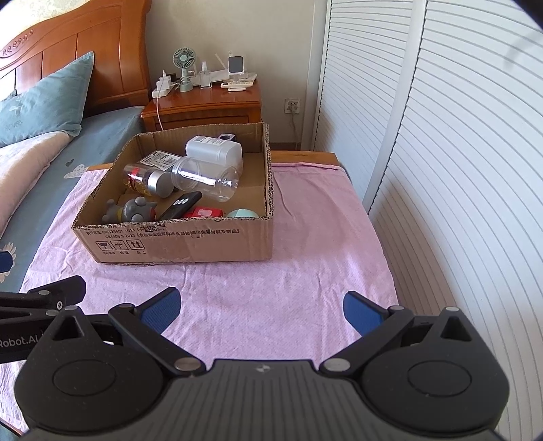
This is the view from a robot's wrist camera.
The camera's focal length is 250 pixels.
Input: How far off is the surface at (414, 202) from the surface at (321, 69), in meters? Just the number.
Output: 0.960
Input: Of the two, the surface at (137, 335) and the surface at (237, 244), which is closest to the camera?
Output: surface at (137, 335)
Input: depth check: the surface at (271, 348) vs the surface at (321, 69), which is farther
Output: surface at (321, 69)
Input: Need depth of the surface at (414, 202) from the camera. (Unit: meters) Just the number.
Output: 0.485
Input: Which object has the greater depth, the surface at (412, 152) or the surface at (86, 194)?
Output: surface at (412, 152)
Input: I want to know how far the surface at (412, 152) is from the surface at (137, 335). (Unit: meters) Just the number.
Output: 0.586
Input: Let me check the distance from the surface at (86, 194) to the surface at (237, 244). (Unit: meters) Just the number.
Output: 0.354
